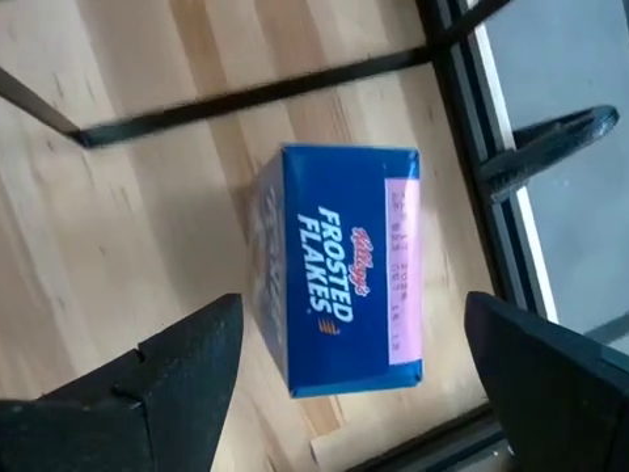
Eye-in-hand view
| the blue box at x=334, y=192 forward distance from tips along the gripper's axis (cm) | 2 |
